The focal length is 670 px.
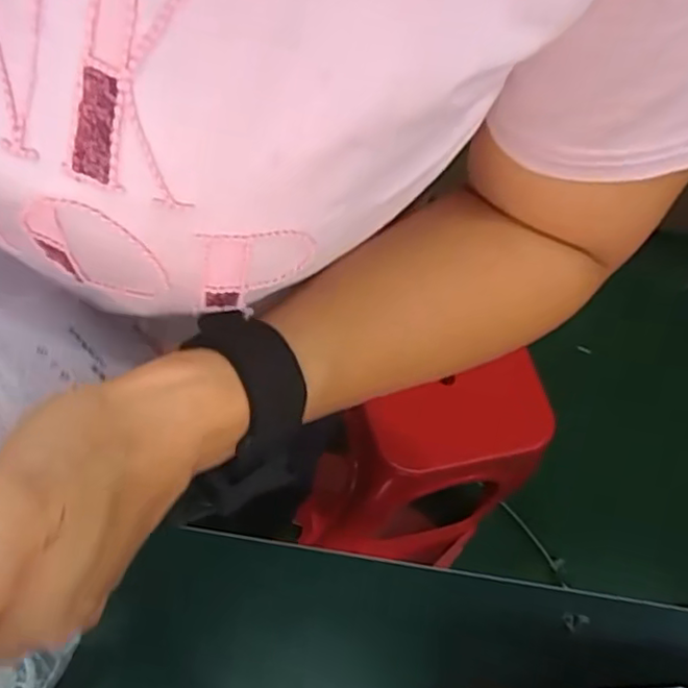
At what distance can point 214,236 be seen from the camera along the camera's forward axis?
0.20 metres

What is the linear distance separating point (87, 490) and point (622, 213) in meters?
0.24

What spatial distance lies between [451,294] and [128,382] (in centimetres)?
14.6

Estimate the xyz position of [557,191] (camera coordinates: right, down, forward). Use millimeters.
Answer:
(82, -57, 300)

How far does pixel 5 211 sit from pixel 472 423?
0.84m

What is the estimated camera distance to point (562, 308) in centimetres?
33.2

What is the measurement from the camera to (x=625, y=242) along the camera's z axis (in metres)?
0.33

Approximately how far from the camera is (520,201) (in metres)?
0.30

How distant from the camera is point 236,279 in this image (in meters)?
0.22

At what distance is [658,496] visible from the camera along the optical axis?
1.12m

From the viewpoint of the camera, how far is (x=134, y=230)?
0.19 m

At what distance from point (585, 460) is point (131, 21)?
1.20 metres

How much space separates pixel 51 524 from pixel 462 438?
0.83m

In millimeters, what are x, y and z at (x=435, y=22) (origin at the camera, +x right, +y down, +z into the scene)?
(19, -71, 173)

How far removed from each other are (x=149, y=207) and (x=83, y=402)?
0.07 m

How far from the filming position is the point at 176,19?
0.537ft

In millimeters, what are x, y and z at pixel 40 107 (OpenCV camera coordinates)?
(-81, -62, 180)

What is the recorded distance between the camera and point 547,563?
1337mm

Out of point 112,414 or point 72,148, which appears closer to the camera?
point 72,148
